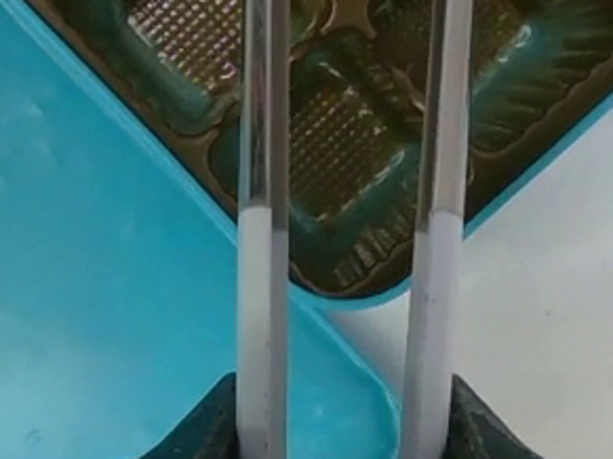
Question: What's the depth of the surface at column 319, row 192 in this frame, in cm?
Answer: 22.6

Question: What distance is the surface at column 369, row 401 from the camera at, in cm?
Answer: 24.3

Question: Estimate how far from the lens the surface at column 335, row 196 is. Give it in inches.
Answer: 8.9

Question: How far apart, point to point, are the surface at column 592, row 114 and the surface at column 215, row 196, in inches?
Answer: 3.0

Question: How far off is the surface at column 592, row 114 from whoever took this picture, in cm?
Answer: 18.1

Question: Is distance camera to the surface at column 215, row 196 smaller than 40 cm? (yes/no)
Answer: yes

